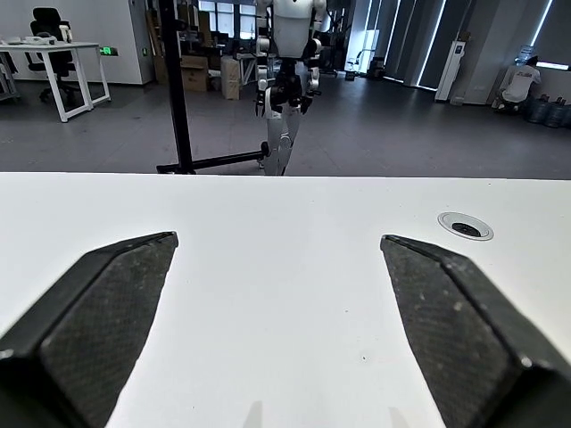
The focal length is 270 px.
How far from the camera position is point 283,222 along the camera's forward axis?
11.98 inches

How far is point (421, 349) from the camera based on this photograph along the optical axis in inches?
2.88

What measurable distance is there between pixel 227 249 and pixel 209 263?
2.5 centimetres

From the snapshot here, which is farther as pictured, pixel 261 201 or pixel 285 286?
pixel 261 201

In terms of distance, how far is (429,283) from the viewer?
70 mm

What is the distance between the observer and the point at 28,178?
0.337 meters

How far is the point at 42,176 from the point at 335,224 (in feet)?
1.235

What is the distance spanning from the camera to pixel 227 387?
0.157 m

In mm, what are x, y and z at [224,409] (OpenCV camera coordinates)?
(-33, 99, 147)

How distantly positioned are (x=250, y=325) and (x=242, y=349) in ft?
0.058

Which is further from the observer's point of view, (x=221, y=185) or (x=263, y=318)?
(x=221, y=185)

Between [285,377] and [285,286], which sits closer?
[285,377]

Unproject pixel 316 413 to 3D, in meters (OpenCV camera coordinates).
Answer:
(0.017, 0.102, 0.150)

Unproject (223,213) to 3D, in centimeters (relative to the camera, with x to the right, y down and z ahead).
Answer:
(-7.2, -1.7, 31.0)

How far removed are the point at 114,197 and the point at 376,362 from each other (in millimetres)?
321

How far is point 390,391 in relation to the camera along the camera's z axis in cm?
16.1

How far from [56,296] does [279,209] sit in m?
0.278

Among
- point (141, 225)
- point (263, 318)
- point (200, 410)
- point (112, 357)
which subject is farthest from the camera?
point (141, 225)

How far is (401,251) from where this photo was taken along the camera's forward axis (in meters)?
0.086

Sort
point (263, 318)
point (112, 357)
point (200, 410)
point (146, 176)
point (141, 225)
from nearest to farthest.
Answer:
point (112, 357)
point (200, 410)
point (263, 318)
point (141, 225)
point (146, 176)

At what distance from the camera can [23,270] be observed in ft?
0.708

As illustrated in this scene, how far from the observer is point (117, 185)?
1.126ft
